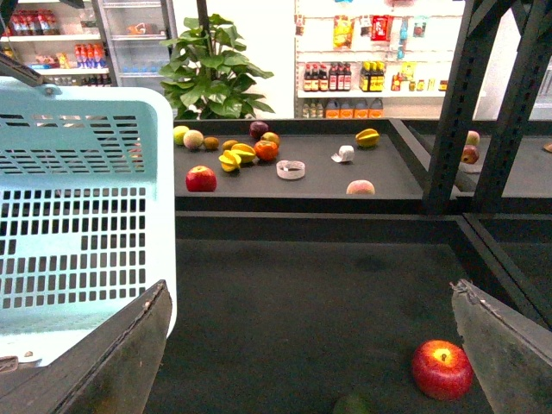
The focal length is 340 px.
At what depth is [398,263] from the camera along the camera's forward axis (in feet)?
2.529

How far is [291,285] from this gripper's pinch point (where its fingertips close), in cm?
63.5

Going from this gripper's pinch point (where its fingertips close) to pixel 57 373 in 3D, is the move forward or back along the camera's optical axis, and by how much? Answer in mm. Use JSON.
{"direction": "back", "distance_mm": 36}

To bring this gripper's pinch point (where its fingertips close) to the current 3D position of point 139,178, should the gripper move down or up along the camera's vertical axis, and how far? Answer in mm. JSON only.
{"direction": "up", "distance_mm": 72}

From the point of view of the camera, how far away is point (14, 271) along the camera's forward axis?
1.575 feet

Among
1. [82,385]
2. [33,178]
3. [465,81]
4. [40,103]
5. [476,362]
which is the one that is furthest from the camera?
[465,81]

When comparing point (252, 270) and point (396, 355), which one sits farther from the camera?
point (252, 270)

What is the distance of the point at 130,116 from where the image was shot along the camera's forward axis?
39.1 cm

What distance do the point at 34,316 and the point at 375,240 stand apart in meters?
0.682

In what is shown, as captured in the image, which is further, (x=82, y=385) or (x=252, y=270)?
(x=252, y=270)

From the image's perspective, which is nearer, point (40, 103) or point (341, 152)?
point (40, 103)

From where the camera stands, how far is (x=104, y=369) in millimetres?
66

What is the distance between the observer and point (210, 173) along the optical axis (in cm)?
106.1

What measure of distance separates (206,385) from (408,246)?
547 millimetres

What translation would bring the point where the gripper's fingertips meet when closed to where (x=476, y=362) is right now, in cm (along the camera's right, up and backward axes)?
(4.4, -1.7, 1.1)

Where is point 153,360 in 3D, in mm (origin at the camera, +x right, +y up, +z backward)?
(-32, -38, -87)

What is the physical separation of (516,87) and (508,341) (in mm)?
807

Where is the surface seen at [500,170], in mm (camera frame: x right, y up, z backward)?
(520, 95, -789)

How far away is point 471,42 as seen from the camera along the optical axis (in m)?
0.638

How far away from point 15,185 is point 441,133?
2.601 feet

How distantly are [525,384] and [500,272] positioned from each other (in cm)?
69.5

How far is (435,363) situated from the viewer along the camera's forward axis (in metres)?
0.485

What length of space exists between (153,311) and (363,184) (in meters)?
0.965

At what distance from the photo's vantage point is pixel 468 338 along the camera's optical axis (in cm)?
9.2

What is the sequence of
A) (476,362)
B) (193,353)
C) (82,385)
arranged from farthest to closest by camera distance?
1. (193,353)
2. (476,362)
3. (82,385)

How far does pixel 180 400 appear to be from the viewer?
0.514m

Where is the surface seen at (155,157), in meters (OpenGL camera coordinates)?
(-0.165, 0.074, -0.468)
